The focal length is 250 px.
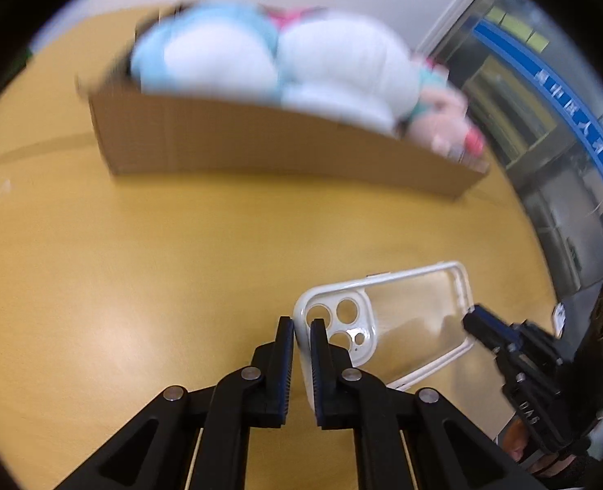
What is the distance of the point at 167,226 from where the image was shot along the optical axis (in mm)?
161

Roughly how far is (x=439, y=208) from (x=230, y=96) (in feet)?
0.94

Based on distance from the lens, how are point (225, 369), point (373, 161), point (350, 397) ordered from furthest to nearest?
1. point (373, 161)
2. point (225, 369)
3. point (350, 397)

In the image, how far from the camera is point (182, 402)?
0.06 m

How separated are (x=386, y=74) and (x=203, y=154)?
0.18m

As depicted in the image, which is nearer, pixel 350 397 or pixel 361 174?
pixel 350 397

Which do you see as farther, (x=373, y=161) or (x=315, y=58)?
(x=373, y=161)

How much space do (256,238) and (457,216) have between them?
29.1cm

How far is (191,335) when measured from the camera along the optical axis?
0.14 meters

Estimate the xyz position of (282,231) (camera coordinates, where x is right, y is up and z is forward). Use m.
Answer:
(-0.015, 0.010, 0.193)

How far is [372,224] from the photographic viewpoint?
0.765ft

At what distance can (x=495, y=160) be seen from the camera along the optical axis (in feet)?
2.07

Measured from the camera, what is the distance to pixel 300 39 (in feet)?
0.53

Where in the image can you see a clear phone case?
(413, 314)

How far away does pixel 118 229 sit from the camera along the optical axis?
0.476 ft

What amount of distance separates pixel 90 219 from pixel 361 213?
237mm

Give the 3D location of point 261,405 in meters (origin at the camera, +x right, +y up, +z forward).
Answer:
(-0.012, -0.049, 0.064)

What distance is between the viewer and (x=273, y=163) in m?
0.21

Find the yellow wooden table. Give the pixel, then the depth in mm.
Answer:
[137,261], 142 mm
